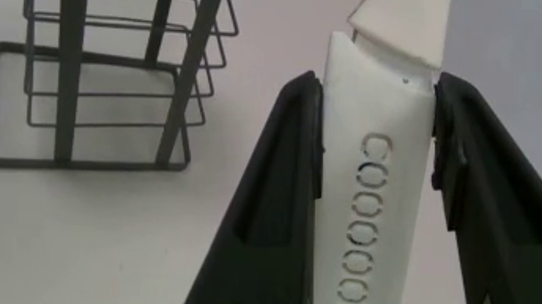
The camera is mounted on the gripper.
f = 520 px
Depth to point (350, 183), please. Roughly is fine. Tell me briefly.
Its depth is about 0.12 meters.

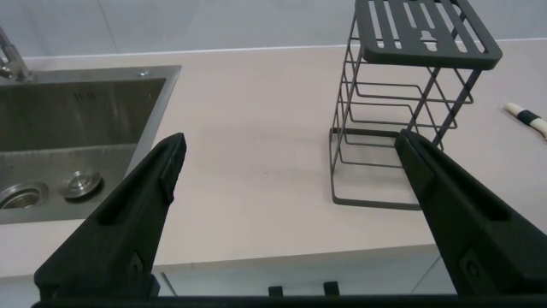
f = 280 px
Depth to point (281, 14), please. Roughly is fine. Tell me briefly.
Its depth is about 0.67 meters.

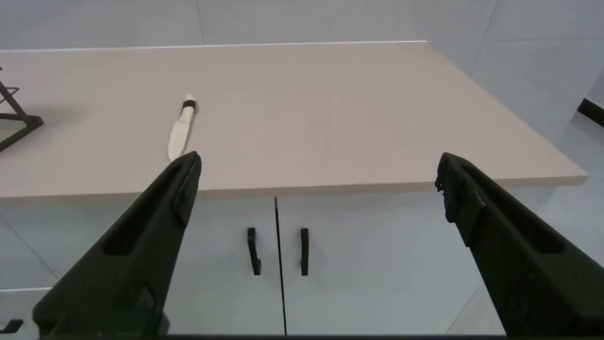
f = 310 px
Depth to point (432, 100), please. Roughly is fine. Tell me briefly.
Its depth is about 0.57 meters.

